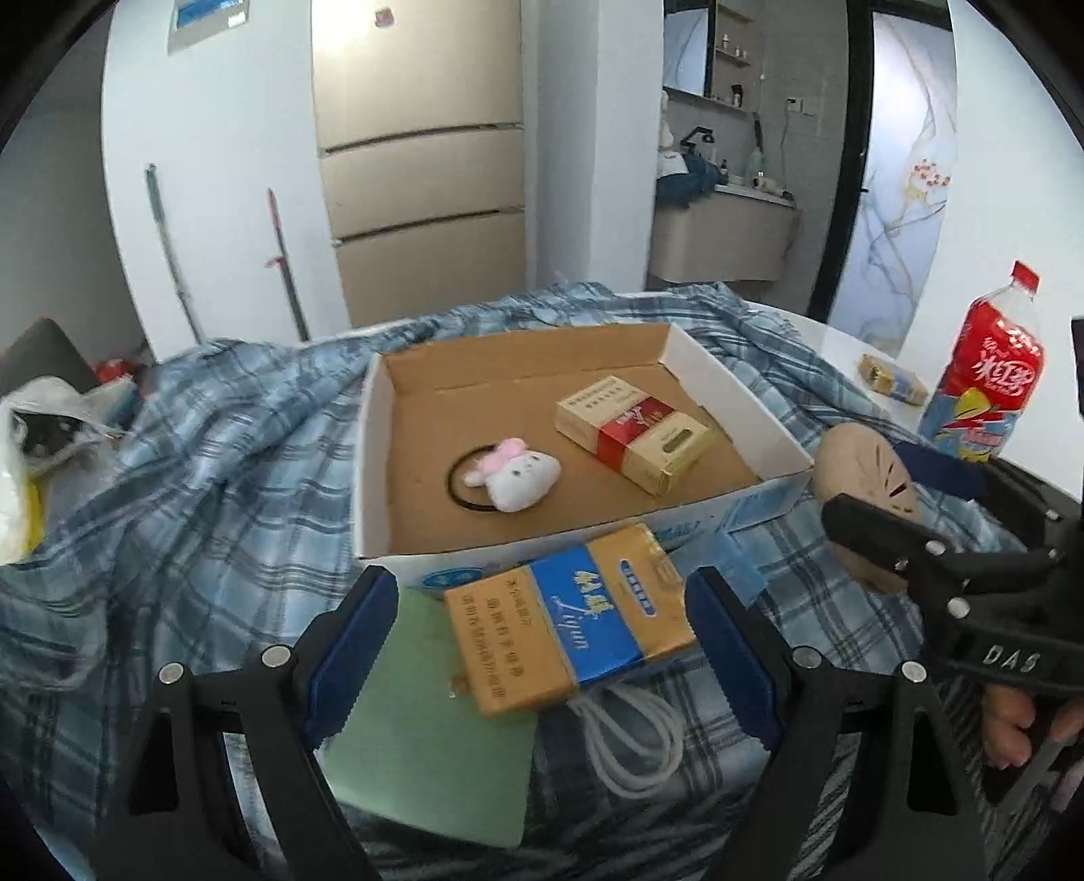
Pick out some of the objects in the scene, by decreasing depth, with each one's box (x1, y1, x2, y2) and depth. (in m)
open cardboard box: [352, 324, 812, 589], 0.295 m
small yellow box: [555, 375, 715, 496], 0.245 m
white plush toy: [463, 438, 561, 513], 0.211 m
small yellow box: [445, 524, 694, 716], 0.137 m
white coiled cable: [568, 684, 684, 800], 0.121 m
green flat pad: [324, 589, 537, 847], 0.107 m

